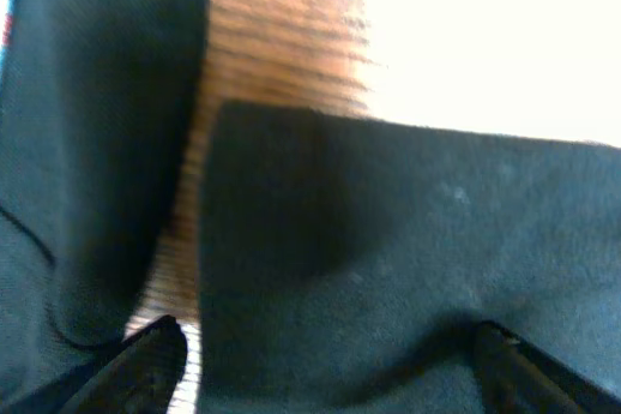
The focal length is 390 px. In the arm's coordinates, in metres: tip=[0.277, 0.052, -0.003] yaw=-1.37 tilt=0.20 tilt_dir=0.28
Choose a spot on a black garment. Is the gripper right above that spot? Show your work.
Black garment: pixel (71, 205)
Going straight down, the gripper lands at: (326, 328)
Gap right in the picture: about -0.055 m
Gap up in the picture: about 0.033 m
Picture right, in the arm's axes = (cos(yaw), sin(yaw)) = (cos(-1.37), sin(-1.37)) = (0.199, -0.980)
Picture up, in the arm's axes = (-sin(yaw), cos(yaw)) = (0.980, 0.199)
Move = gap right * picture right + gap up * picture up = -0.055 * (0.199, -0.980) + 0.033 * (0.980, 0.199) = (0.021, 0.060) m
Target = tip + move = (0.277, 0.052) + (0.021, 0.060) = (0.298, 0.112) m
Length of the move = sqrt(0.021^2 + 0.060^2) = 0.064 m
Lined up (within 0.02 m)? 0.064 >= 0.02, so no
